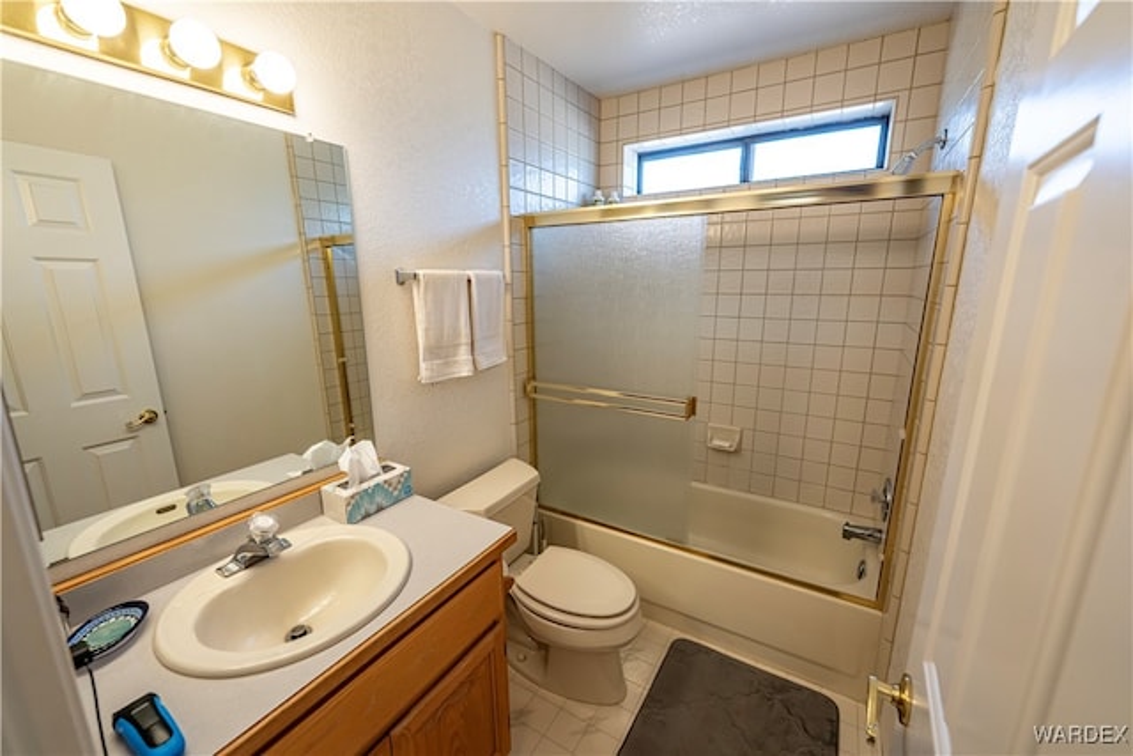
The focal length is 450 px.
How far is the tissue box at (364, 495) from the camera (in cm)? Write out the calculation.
Edge pixels: (322, 511), (412, 475)
Physical span ≈ 27.9 cm
Apparent span = √((412 - 322)² + (511 - 475)²) = 97 px
Distance from the camera = focal length · physical span / apparent span = 450 · 27.9 / 97 = 129.4 cm
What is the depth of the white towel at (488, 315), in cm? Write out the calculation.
Edge pixels: (486, 270), (491, 368)
Physical span ≈ 38.6 cm
Apparent span = √((491 - 486)² + (368 - 270)²) = 98 px
Distance from the camera = focal length · physical span / apparent span = 450 · 38.6 / 98 = 177.2 cm
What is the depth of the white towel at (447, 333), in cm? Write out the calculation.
Edge pixels: (439, 270), (446, 380)
Physical span ≈ 39.5 cm
Apparent span = √((446 - 439)² + (380 - 270)²) = 110 px
Distance from the camera = focal length · physical span / apparent span = 450 · 39.5 / 110 = 161.6 cm
